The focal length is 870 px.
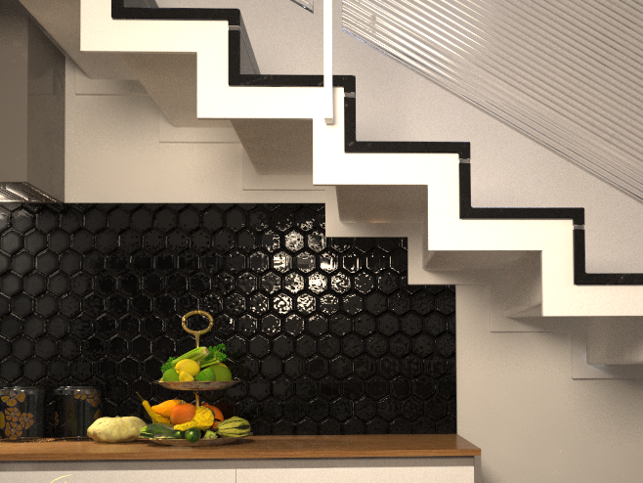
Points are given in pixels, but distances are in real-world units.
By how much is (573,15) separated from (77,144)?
5.95ft

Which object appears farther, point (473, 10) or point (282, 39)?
point (282, 39)

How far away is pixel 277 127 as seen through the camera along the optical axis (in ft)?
8.36

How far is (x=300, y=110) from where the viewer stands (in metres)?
2.28

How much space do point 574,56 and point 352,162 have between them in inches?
24.5

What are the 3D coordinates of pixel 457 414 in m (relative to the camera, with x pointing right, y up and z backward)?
(0.49, -0.61, -3.02)

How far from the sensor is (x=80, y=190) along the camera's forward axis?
10.5 ft

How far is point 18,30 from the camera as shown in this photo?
291 centimetres

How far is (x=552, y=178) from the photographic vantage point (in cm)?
313

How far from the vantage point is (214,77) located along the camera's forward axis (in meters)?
2.30

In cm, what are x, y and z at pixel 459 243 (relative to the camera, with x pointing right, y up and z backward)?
(35, -1, -221)

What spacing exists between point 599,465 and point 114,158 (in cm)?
205

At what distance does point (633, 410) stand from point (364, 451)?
3.80 ft

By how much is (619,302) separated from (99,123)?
77.2 inches

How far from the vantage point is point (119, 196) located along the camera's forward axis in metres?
3.19

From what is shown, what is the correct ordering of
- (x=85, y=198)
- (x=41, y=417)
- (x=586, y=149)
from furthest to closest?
(x=85, y=198) > (x=41, y=417) > (x=586, y=149)

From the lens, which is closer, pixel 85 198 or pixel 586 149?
pixel 586 149

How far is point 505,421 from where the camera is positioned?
119 inches

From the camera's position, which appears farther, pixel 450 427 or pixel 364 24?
pixel 450 427

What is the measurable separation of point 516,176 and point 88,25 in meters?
1.56

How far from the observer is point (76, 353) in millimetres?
3089

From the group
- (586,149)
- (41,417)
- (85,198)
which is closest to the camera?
(586,149)

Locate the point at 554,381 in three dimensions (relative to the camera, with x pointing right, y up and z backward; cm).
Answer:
(84, -50, -302)
